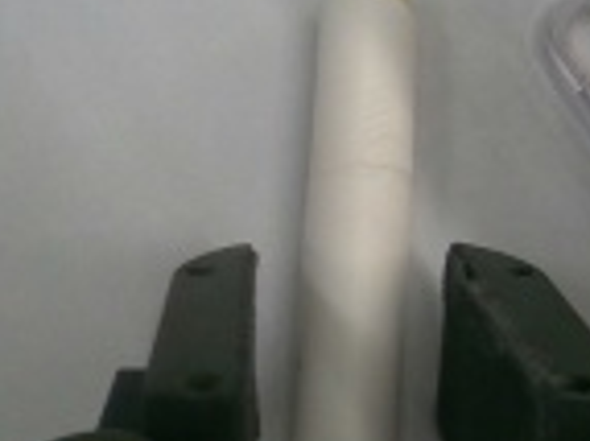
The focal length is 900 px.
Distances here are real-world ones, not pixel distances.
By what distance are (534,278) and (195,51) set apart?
0.058 m

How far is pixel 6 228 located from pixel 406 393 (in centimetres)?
5.6

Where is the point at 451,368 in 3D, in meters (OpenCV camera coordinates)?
(0.017, 0.016, 0.096)

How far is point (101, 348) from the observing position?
0.112 meters

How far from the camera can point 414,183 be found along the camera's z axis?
0.118m

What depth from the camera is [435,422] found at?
109 mm

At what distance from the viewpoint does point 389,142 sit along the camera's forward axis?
0.364 ft

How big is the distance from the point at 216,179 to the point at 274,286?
16 millimetres

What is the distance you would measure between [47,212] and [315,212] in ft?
0.116

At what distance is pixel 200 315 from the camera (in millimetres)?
83

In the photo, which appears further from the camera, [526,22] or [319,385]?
[526,22]

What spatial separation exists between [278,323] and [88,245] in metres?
0.027

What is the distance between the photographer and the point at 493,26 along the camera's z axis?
0.125m

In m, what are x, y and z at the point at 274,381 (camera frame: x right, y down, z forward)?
(-0.003, 0.020, 0.110)

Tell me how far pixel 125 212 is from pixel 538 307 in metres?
0.056

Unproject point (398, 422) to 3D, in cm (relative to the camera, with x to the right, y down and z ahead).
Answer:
(1.2, 2.4, 10.5)

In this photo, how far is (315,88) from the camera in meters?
0.122

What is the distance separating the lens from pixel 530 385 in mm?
72

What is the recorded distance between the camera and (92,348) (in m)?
0.112
